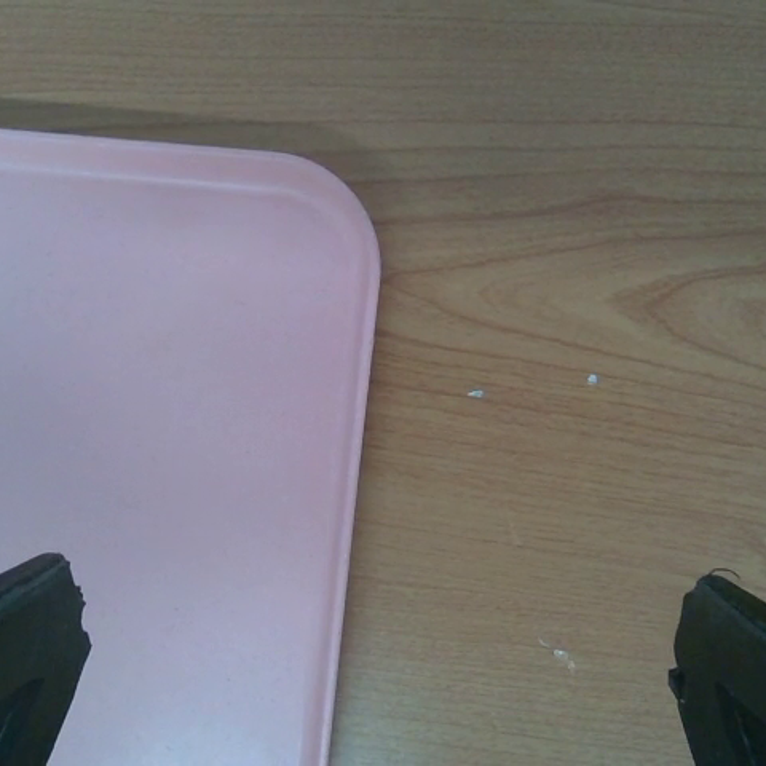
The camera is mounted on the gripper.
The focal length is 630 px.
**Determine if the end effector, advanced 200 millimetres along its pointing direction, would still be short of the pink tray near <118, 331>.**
Nope.

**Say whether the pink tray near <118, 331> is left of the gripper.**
Yep.

